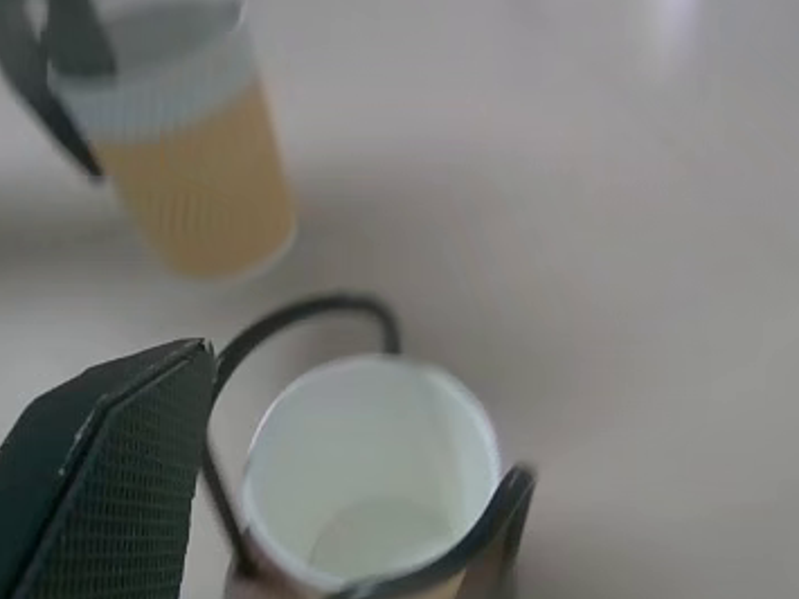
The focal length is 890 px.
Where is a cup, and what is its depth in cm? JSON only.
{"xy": [181, 124], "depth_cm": 30.2}
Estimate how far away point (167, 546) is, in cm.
8.8
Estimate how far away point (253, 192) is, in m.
0.339
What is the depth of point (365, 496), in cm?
33.0
